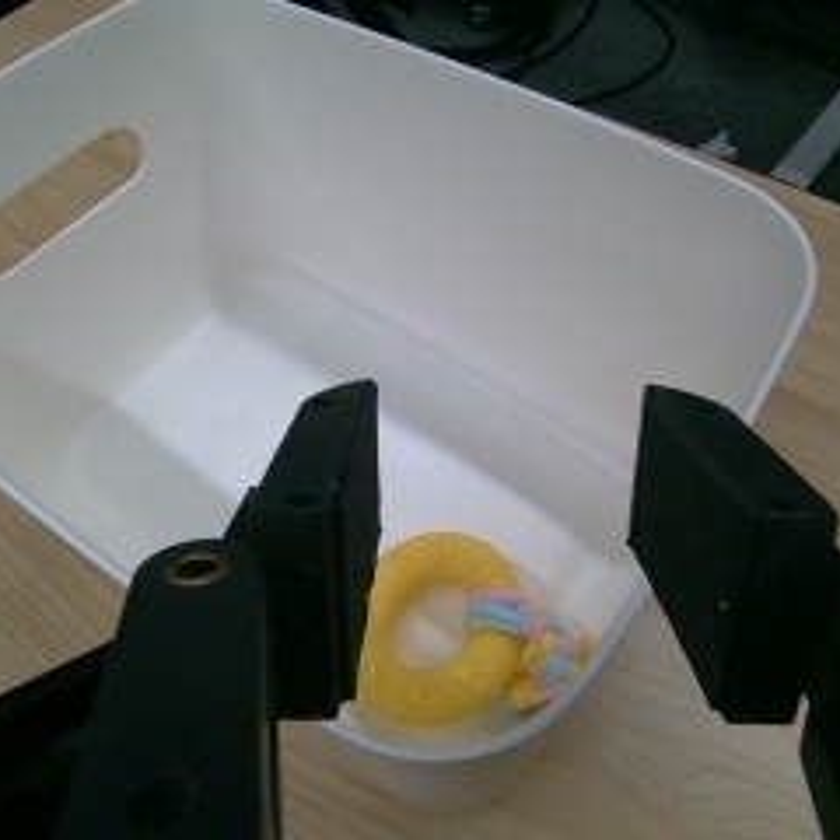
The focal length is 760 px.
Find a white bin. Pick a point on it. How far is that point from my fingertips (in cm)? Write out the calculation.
Where the fingertips would meet: at (507, 464), depth ~ 11.2 cm
White bin: at (383, 222), depth ~ 33.1 cm
Ahead = object depth - fingertip depth = 33.1 - 11.2 = 21.9 cm
Right of the fingertips ~ -3.6 cm
Down from the fingertips ~ -9.2 cm
Straight-line distance = sqrt(ahead**2 + right**2 + down**2) = sqrt(21.9**2 + (-3.6)**2 + (-9.2)**2) = 24.0 cm
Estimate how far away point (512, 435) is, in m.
0.337
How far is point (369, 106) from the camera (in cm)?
29.1
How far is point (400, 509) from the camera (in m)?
0.324
